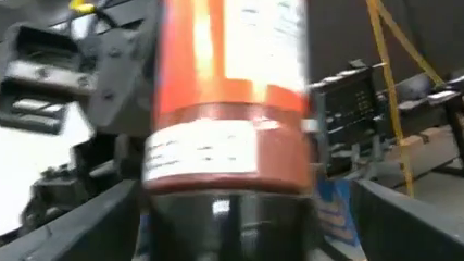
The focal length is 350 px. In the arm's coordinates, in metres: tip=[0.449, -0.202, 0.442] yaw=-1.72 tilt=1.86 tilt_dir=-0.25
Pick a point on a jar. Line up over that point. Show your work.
Jar: at (232, 100)
Going straight down, the gripper lands at: (252, 192)
Gap right in the image ≈ 0.002 m
Gap up in the image ≈ -0.016 m, ignoring height (the point only appears above the landing spot because of the viewpoint)
Image right, in the arm's axes = (cos(yaw), sin(yaw)) = (cos(-1.72), sin(-1.72)) = (-0.149, -0.989)
Image up, in the arm's axes = (-sin(yaw), cos(yaw)) = (0.989, -0.149)
Move = gap right · image right + gap up · image up = 0.002 · (-0.149, -0.989) + (-0.016) · (0.989, -0.149) = (-0.016, 0.000) m
Goal = tip + move = (0.449, -0.202) + (-0.016, 0.000) = (0.433, -0.202) m
Distance to move = √((-0.016)² + 0.000²) = 0.016 m
Lined up already (within 0.02 m)? 0.016 < 0.02, so yes
